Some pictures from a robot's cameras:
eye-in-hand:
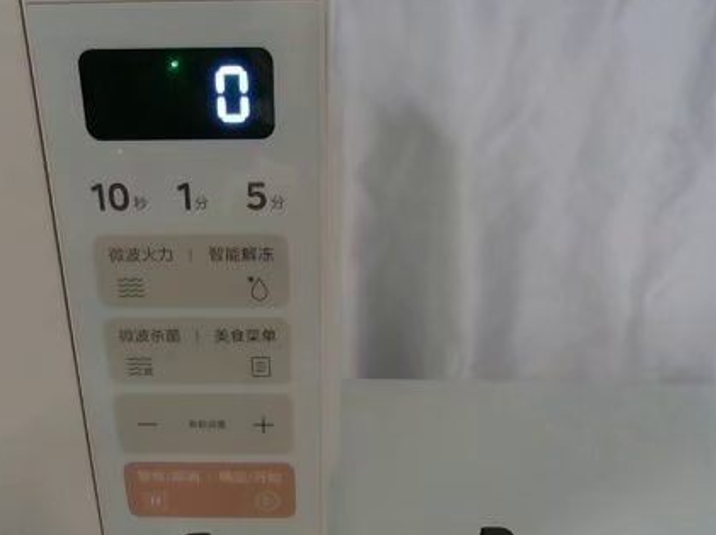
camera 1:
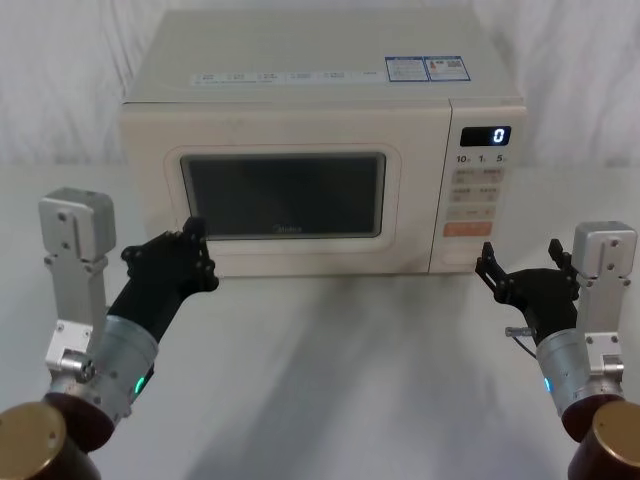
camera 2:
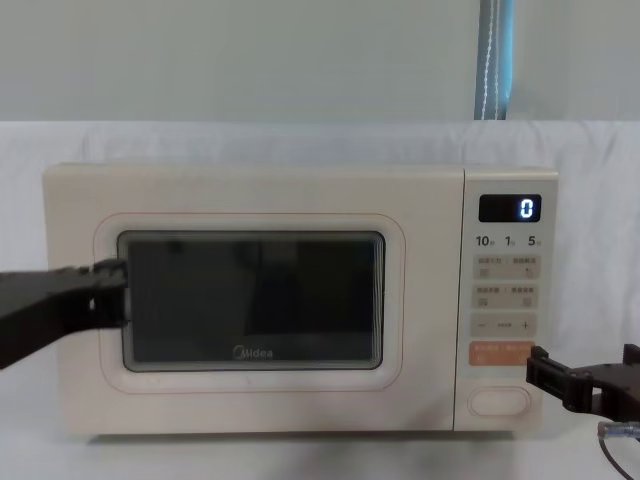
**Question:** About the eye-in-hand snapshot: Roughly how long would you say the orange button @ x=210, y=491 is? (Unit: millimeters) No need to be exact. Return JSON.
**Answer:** {"estimate_mm": 58}

